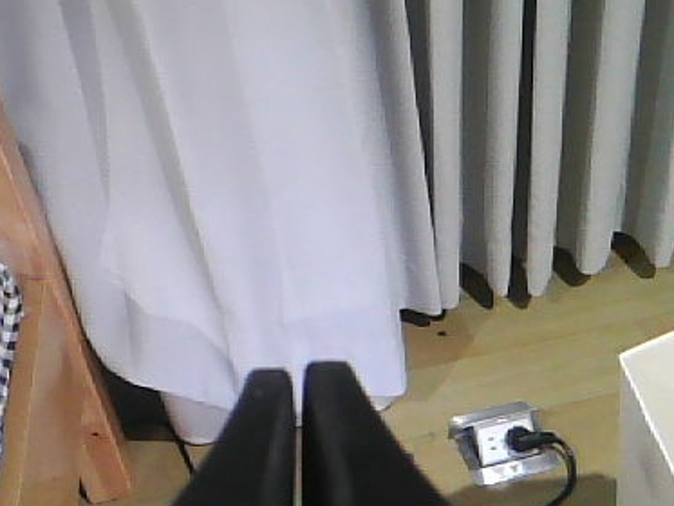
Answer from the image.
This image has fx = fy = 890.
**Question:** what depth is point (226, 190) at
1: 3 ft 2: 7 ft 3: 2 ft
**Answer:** 1

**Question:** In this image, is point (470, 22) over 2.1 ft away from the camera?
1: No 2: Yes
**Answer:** 2

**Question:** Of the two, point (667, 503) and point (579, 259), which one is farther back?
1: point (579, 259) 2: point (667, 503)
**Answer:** 1

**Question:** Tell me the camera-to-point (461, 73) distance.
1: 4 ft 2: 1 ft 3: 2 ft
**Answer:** 1

